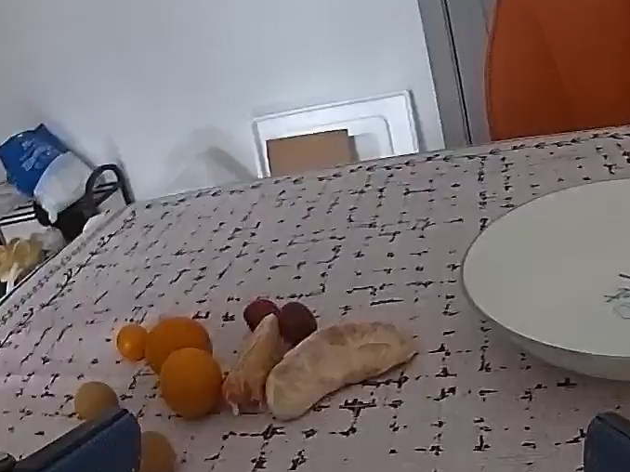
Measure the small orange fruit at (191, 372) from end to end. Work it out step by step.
True size ≈ 3.9 cm
Edge pixels: (191, 347), (191, 418)
Apparent size = 418 - 347 = 71 px
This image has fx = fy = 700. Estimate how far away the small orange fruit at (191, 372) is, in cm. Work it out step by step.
Distance = focal length · true size / apparent size = 700 · 3.9 / 71 = 38.5 cm
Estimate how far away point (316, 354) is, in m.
0.379
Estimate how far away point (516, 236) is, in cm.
42.3
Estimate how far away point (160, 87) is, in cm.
200.1
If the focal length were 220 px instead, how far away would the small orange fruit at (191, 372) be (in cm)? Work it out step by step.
Distance = focal length · true size / apparent size = 220 · 3.9 / 71 = 12.1 cm
